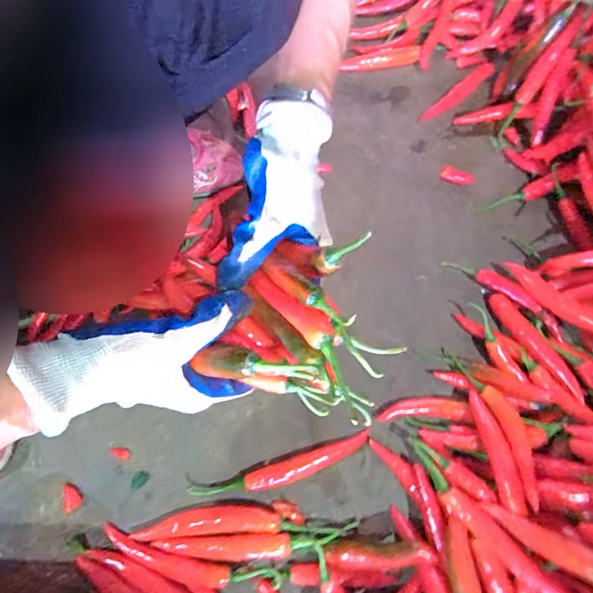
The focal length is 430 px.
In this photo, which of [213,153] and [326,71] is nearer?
[326,71]

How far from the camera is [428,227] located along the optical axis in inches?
21.29

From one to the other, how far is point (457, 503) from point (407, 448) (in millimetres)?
75

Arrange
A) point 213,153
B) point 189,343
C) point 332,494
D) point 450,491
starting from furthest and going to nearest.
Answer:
point 213,153 → point 332,494 → point 450,491 → point 189,343

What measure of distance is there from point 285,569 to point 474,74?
2.195ft

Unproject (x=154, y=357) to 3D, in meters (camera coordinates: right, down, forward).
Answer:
(-0.088, 0.038, 0.265)

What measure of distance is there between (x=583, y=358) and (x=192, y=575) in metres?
0.45

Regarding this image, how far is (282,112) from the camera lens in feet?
1.01

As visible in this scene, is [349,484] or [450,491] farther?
[349,484]

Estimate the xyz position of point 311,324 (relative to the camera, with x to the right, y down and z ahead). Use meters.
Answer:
(0.010, 0.018, 0.280)

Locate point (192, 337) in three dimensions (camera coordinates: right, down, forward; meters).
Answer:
(-0.065, 0.026, 0.270)

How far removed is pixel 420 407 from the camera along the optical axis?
449 millimetres

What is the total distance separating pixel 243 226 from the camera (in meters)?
0.30

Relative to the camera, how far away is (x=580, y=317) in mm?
444

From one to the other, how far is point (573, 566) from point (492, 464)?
0.304 feet

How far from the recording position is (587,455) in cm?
40.1

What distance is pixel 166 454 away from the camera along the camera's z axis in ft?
1.48

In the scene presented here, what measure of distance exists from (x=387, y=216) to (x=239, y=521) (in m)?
0.38

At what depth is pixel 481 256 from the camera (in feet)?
1.71

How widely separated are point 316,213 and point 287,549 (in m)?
0.31

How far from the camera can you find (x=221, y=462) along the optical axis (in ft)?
1.44

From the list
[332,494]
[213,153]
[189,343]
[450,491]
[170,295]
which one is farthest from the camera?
[213,153]

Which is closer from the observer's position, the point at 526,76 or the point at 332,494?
the point at 332,494
